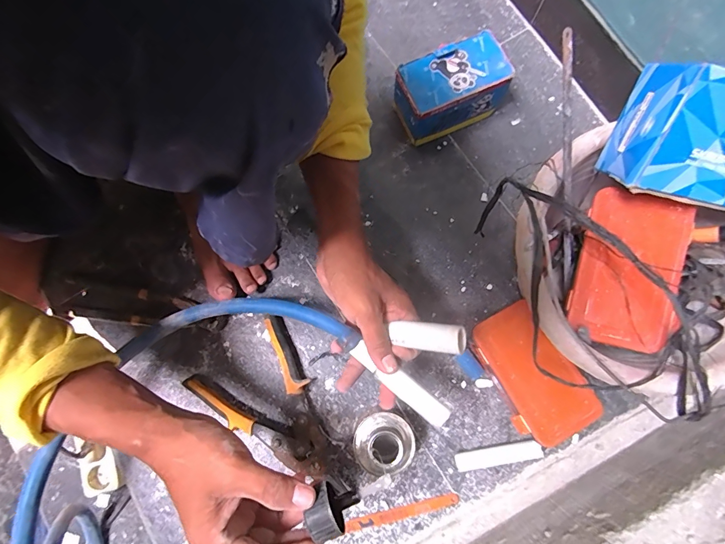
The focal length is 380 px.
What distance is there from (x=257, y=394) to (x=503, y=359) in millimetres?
301

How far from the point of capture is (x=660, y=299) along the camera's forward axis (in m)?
0.333

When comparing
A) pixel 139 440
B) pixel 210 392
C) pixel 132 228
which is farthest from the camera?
pixel 132 228

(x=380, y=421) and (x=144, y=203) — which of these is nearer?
(x=380, y=421)

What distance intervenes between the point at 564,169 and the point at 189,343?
48.2 centimetres

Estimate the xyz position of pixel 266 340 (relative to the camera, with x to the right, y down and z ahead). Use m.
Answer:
(-0.126, 0.090, 0.495)

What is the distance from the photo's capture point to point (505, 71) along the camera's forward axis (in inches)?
19.02

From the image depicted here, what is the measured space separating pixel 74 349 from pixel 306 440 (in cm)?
25.9

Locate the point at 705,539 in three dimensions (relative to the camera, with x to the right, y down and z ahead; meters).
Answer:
(0.287, 0.224, 0.317)

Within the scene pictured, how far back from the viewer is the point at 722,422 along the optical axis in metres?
0.395

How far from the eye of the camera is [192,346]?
1.631 feet

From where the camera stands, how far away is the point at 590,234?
351mm

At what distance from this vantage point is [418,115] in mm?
483

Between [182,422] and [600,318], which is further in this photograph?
[600,318]

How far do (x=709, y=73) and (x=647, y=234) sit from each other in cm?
13.1

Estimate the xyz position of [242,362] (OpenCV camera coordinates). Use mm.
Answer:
(-155, 117, 490)

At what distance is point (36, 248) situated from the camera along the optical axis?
1.715 feet

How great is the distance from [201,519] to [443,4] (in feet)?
2.411

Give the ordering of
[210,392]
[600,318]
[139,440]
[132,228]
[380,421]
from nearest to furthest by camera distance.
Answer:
1. [139,440]
2. [600,318]
3. [380,421]
4. [210,392]
5. [132,228]

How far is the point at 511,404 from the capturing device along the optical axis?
409 mm

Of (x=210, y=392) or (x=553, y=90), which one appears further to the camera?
(x=553, y=90)

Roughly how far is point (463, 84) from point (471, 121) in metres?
0.069

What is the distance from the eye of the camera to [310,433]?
45.6 centimetres
